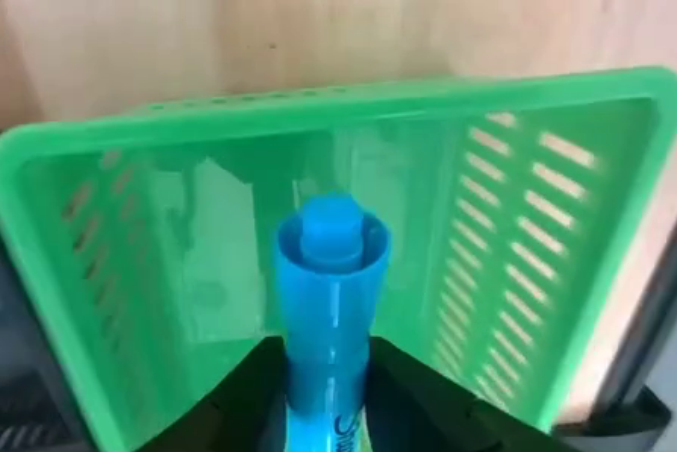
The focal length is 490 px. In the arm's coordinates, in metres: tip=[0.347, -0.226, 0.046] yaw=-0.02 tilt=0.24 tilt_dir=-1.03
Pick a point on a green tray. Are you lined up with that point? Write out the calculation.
Green tray: at (552, 197)
Spot straight below the gripper: (328, 362)
Offset right in the picture ≈ 0.050 m
Offset up in the picture ≈ 0.033 m
Picture right, in the arm's axes = (cos(yaw), sin(yaw)) = (cos(-0.02), sin(-0.02)) = (1.000, -0.020)
Picture up, in the arm's axes = (-sin(yaw), cos(yaw)) = (0.020, 1.000)
Move = offset right × picture right + offset up × picture up = 0.050 × (1.000, -0.020) + 0.033 × (0.020, 1.000) = (0.051, 0.032) m
Target = tip + move = (0.347, -0.226) + (0.051, 0.032) = (0.398, -0.194) m
Length of the move = √(0.051² + 0.032²) = 0.060 m
Lined up (within 0.02 m)? 0.060 ≥ 0.02, so no
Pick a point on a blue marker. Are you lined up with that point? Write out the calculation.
Blue marker: at (326, 364)
Spot straight below the gripper: (328, 362)
Offset right in the picture ≈ -0.004 m
Offset up in the picture ≈ 0.018 m
Picture right, in the arm's axes = (cos(yaw), sin(yaw)) = (cos(-0.02), sin(-0.02)) = (1.000, -0.020)
Picture up, in the arm's axes = (-sin(yaw), cos(yaw)) = (0.020, 1.000)
Move = offset right × picture right + offset up × picture up = -0.004 × (1.000, -0.020) + 0.018 × (0.020, 1.000) = (-0.004, 0.018) m
Target = tip + move = (0.347, -0.226) + (-0.004, 0.018) = (0.343, -0.208) m
Length of the move = √((-0.004)² + 0.018²) = 0.018 m
Lined up (within 0.02 m)? 0.018 < 0.02, so yes
